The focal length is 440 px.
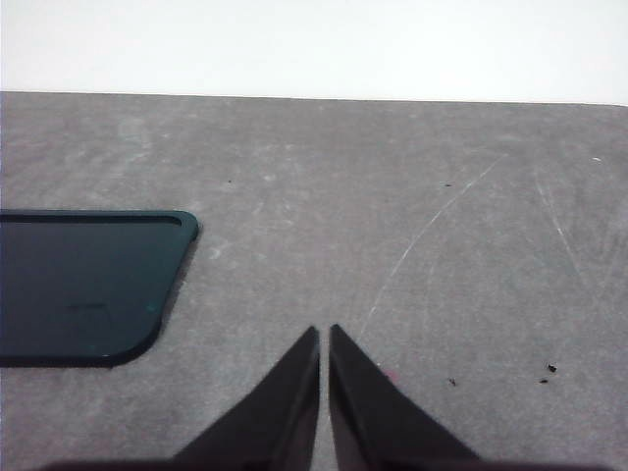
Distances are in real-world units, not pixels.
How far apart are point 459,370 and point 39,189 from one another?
406mm

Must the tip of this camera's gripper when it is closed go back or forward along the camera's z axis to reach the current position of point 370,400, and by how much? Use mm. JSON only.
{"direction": "back", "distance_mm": 41}

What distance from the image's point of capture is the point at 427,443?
70 millimetres

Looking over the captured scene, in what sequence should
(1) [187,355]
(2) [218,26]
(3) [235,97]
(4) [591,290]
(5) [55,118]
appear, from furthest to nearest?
1. (3) [235,97]
2. (2) [218,26]
3. (5) [55,118]
4. (4) [591,290]
5. (1) [187,355]

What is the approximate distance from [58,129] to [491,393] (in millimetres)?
569

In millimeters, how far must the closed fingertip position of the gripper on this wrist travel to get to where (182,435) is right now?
140

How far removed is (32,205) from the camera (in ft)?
1.318

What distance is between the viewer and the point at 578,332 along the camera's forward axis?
288 millimetres

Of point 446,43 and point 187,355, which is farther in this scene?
point 446,43

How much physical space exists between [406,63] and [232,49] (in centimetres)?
26.0

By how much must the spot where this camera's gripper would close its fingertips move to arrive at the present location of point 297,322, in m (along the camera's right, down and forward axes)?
(-0.017, 0.028, 0.165)

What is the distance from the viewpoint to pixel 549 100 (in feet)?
2.256

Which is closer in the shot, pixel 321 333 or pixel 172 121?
pixel 321 333

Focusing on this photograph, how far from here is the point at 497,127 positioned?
0.613 metres

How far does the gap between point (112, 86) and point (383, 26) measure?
1.374 ft

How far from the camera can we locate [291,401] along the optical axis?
0.270 feet

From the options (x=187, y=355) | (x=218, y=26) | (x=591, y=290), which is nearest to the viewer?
(x=187, y=355)

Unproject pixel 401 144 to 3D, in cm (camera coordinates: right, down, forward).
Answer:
(9.9, -11.2, 55.0)

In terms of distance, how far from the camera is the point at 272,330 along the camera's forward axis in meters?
0.282

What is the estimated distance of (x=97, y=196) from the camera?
418 mm

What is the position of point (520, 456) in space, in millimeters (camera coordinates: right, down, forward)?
(97, 109, 217)

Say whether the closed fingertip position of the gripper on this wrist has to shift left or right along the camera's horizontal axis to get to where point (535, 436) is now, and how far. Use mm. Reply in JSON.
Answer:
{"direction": "right", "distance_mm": 108}

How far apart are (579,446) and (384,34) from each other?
57.7 cm

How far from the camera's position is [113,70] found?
67.2 centimetres

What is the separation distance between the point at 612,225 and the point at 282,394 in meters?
0.416

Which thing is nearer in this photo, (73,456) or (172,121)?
(73,456)

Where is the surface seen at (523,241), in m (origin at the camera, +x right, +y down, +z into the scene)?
(0.170, 0.006, 0.374)
